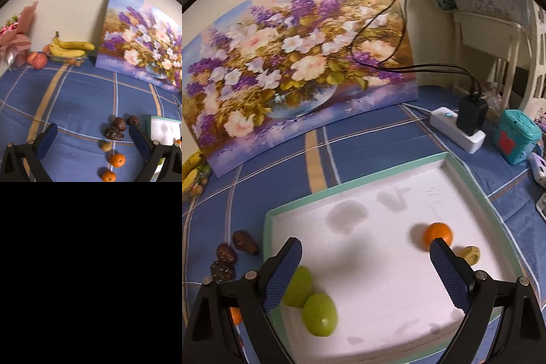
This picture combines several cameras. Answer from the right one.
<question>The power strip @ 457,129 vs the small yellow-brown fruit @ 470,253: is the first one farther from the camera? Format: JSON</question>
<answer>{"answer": true}</answer>
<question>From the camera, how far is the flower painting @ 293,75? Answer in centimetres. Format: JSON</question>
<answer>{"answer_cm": 29.3}</answer>
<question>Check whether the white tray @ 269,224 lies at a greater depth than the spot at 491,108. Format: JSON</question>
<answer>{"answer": false}</answer>
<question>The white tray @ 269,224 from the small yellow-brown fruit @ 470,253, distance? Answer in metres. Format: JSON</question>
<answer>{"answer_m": 0.268}</answer>
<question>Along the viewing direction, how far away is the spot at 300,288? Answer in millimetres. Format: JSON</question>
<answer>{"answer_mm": 151}</answer>
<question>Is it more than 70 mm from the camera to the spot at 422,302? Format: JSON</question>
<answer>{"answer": true}</answer>
